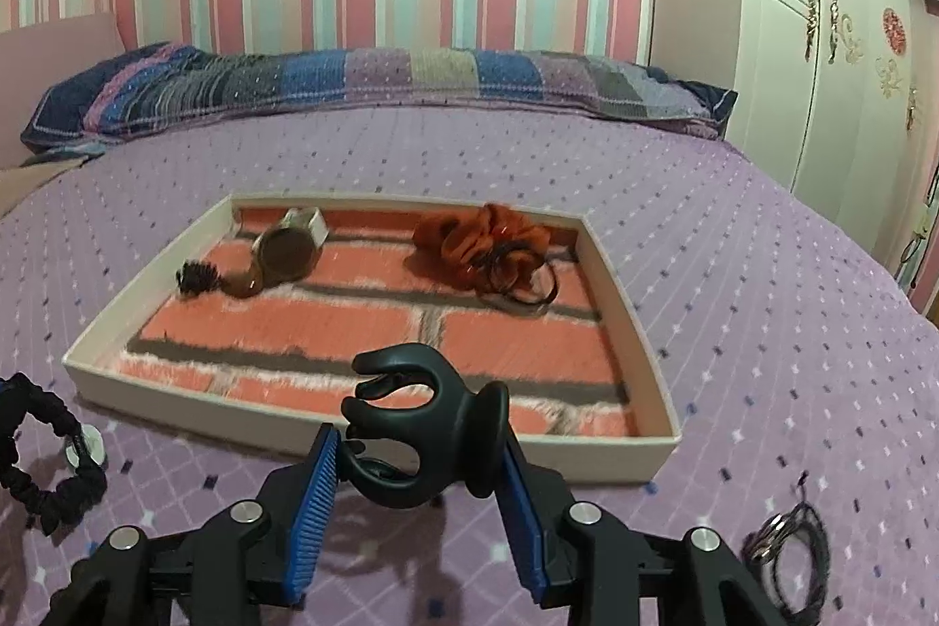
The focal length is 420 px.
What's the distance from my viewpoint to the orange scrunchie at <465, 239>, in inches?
11.4 in
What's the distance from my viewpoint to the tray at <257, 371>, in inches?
9.2 in
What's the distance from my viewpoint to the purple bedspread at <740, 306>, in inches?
11.4 in
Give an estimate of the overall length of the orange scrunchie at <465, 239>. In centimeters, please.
9.4 cm
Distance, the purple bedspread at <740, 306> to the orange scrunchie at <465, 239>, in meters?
0.262 m
